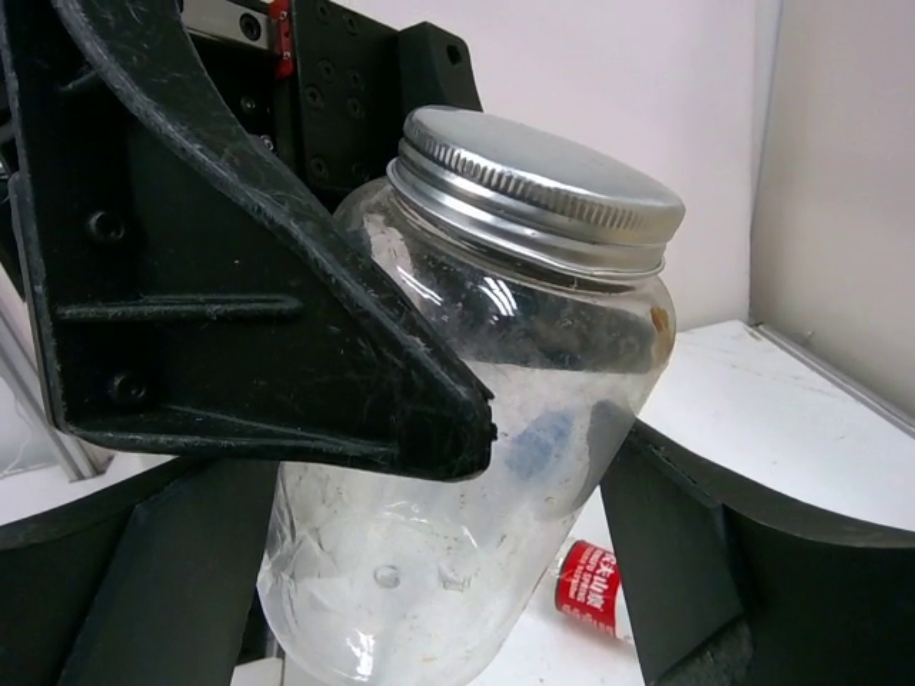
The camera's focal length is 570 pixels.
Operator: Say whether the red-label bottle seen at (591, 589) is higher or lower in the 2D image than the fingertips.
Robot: Lower.
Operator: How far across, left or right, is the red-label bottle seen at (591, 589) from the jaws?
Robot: Right by 0.112 m.
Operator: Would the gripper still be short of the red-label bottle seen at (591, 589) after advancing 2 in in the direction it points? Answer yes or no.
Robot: Yes.
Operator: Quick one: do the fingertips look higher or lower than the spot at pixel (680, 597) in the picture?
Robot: Higher.
